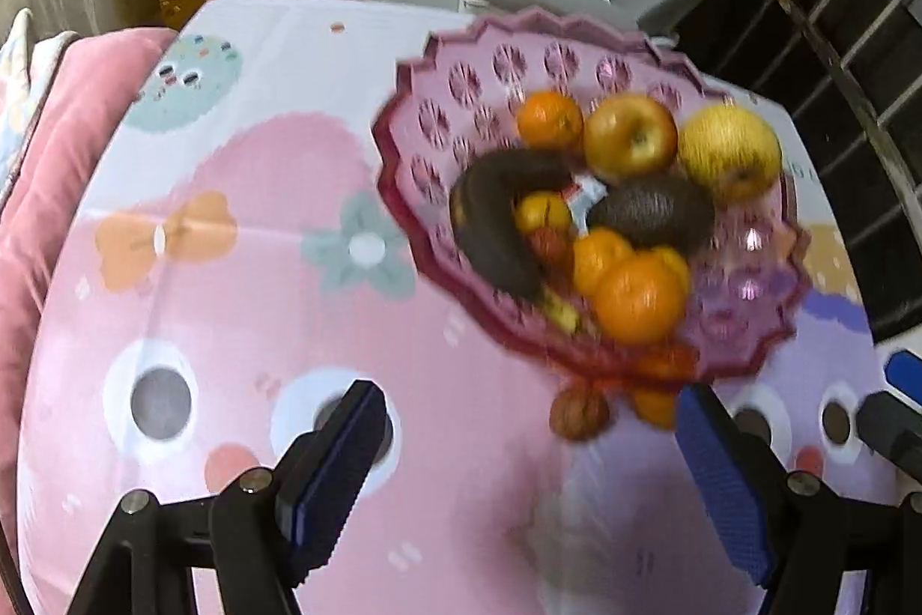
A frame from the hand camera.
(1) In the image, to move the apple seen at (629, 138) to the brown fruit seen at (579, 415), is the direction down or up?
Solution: down
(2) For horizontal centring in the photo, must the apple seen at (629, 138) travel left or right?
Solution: left
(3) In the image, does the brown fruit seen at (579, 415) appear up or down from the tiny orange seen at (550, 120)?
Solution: down
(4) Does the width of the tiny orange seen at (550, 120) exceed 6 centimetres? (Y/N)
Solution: N
